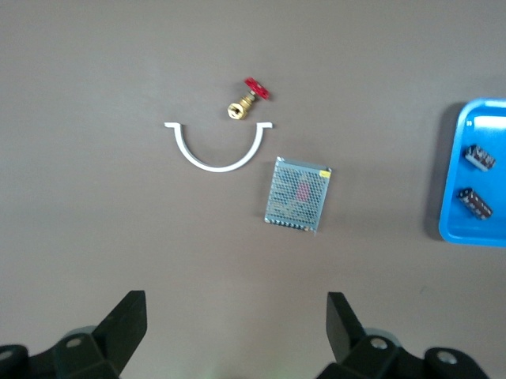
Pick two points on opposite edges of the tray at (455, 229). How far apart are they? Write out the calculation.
Real size ≈ 26.4 cm
Edge pixels: (472, 100), (472, 244)
Apparent size = 244 − 100 = 144 px
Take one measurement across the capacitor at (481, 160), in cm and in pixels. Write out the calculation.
Real size ≈ 5.6 cm
Edge pixels: (466, 148), (491, 167)
Apparent size = √((491 − 466)² + (167 − 148)²) = 31 px
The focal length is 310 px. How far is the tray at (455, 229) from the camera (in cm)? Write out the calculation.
Depth = focal length × real size / apparent size = 310 × 26.4 / 144 = 56.8 cm
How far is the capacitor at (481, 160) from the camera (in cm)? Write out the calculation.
Depth = focal length × real size / apparent size = 310 × 5.6 / 31 = 56.0 cm
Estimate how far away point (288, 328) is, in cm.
65.9
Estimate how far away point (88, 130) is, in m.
0.601
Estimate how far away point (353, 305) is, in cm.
64.1
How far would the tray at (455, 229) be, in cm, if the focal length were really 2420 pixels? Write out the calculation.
Depth = focal length × real size / apparent size = 2420 × 26.4 / 144 = 443.7 cm
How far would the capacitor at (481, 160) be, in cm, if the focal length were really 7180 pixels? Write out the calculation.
Depth = focal length × real size / apparent size = 7180 × 5.6 / 31 = 1297.0 cm
